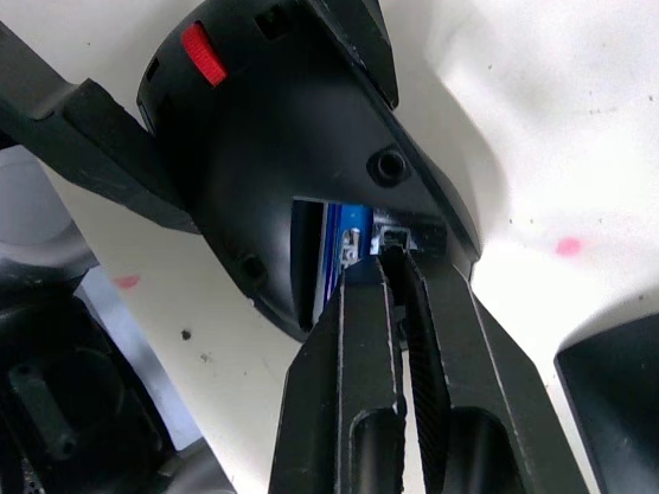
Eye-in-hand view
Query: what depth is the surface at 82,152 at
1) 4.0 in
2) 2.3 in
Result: 1
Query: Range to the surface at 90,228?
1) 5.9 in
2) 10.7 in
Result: 1
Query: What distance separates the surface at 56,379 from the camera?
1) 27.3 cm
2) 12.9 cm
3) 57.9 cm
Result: 1
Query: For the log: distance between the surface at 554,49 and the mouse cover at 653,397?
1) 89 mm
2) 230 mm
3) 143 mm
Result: 1
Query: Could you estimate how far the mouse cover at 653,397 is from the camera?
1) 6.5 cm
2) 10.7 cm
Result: 2
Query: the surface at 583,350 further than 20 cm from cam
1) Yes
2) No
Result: 2
